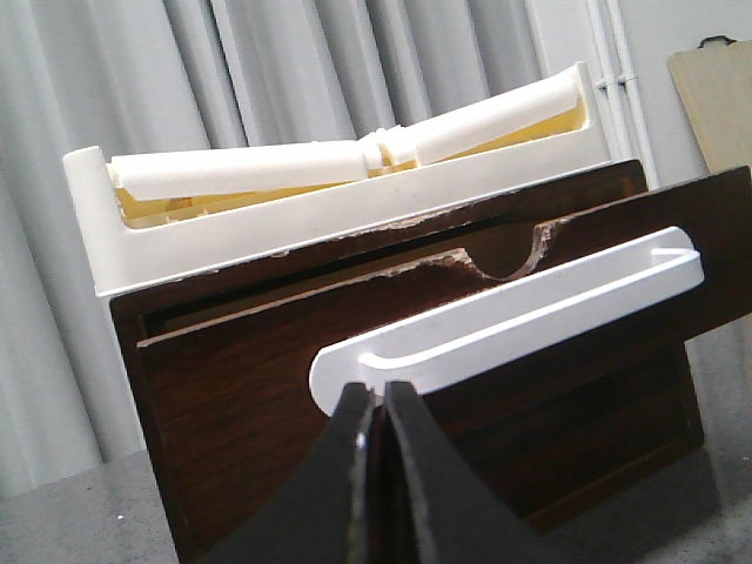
Question: How long is the white handle near (529, 320) physically (centimetres)? Answer in JSON.
Answer: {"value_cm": 17.6}

